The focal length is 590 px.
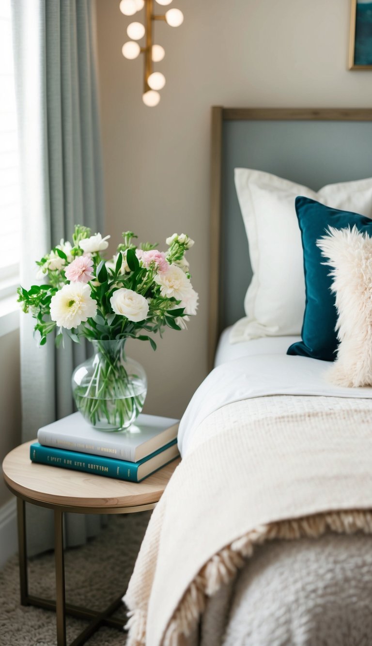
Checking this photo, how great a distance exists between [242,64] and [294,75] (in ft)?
0.63

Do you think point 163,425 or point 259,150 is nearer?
point 163,425

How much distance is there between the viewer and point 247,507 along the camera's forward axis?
0.87 m

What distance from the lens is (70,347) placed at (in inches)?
73.2

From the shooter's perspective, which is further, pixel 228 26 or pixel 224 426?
pixel 228 26

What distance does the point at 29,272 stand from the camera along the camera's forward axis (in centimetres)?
171

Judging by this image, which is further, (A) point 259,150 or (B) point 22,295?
(A) point 259,150

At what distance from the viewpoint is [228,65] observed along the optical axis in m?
2.15

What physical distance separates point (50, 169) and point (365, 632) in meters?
1.43

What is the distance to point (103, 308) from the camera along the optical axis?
1.40 m

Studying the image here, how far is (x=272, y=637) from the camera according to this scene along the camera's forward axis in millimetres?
770

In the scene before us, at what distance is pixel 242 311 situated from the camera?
2244mm

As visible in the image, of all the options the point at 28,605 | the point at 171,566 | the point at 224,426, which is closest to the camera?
the point at 171,566

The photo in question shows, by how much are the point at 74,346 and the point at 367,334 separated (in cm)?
95

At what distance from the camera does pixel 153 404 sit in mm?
2406

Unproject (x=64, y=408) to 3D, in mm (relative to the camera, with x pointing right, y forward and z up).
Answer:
(-382, 1865, -270)

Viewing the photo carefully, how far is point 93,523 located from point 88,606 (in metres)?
0.36

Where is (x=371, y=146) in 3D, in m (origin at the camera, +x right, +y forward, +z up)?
(0.66, 2.09, 0.62)

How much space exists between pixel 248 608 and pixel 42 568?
1.24m

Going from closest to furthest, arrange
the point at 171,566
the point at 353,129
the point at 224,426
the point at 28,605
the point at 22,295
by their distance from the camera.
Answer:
the point at 171,566, the point at 224,426, the point at 22,295, the point at 28,605, the point at 353,129

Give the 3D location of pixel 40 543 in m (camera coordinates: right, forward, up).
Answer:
(-0.46, 1.87, -0.69)

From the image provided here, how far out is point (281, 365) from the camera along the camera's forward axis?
1.54m

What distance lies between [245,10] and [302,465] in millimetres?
1759
